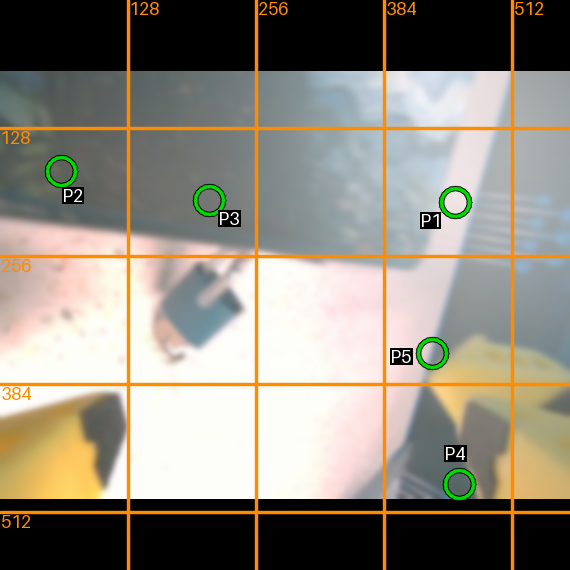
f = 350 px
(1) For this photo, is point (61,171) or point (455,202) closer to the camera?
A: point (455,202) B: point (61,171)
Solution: B: point (61,171)
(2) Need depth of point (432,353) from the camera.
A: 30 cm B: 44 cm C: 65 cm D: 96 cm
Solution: C: 65 cm
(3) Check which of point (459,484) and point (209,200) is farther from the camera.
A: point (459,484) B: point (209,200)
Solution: A: point (459,484)
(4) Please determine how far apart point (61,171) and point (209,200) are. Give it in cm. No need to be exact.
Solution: 2 cm.
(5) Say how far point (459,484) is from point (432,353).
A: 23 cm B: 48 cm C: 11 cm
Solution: A: 23 cm
